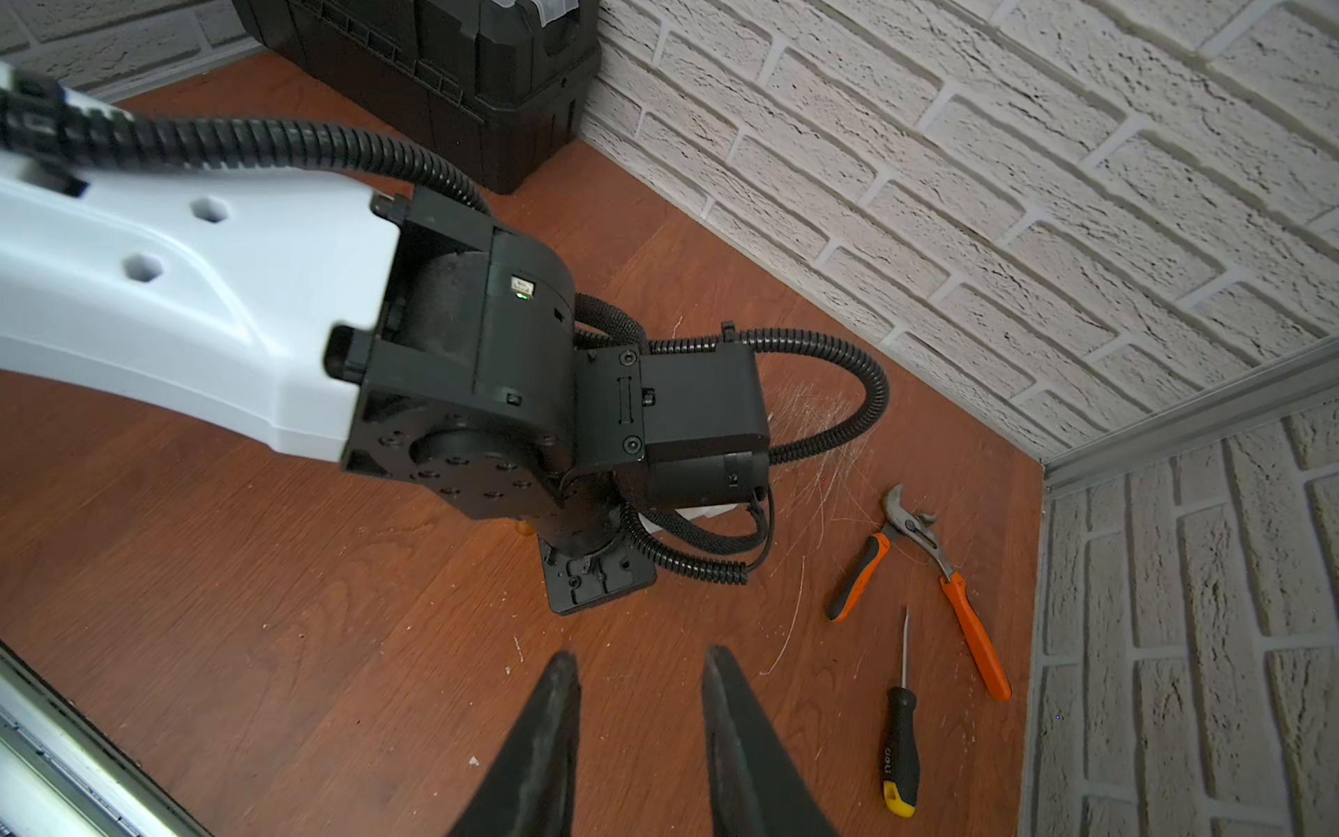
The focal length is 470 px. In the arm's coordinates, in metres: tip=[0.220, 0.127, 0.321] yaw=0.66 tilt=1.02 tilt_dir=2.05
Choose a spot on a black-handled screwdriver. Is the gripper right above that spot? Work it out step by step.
Black-handled screwdriver: at (902, 747)
Where the gripper would land: (535, 698)
Offset right in the picture ~ 0.305 m
Offset up in the picture ~ -0.031 m
Picture right, in the arm's axes = (cos(yaw), sin(yaw)) = (cos(0.66), sin(0.66)) = (0.790, 0.613)
Picture up, in the arm's axes = (-sin(yaw), cos(yaw)) = (-0.613, 0.790)
Move = offset right * picture right + offset up * picture up = 0.305 * (0.790, 0.613) + (-0.031) * (-0.613, 0.790) = (0.260, 0.162) m
Target = tip + move = (0.220, 0.127) + (0.260, 0.162) = (0.480, 0.289) m
Length of the move = sqrt(0.260**2 + 0.162**2) = 0.306 m
Lined up (within 0.02 m)? 0.306 >= 0.02, so no
